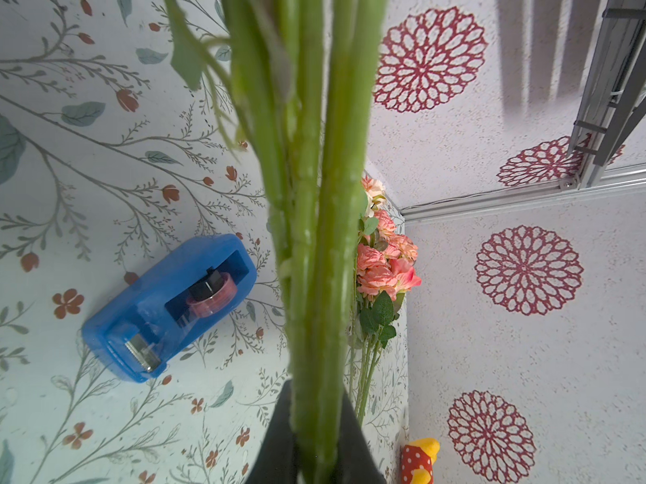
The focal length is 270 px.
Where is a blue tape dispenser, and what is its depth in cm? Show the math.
Location: (199, 283)
Opposite edges: (146, 272), (199, 336)
Size in the image = √((199 - 146)² + (336 - 272)²) = 83 px
Physical size ≈ 5.8 cm
Distance = focal length · physical size / size in the image = 270 · 5.8 / 83 = 18.9 cm
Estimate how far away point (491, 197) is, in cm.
70.3
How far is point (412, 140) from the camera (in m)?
0.548
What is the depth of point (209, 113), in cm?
26.3
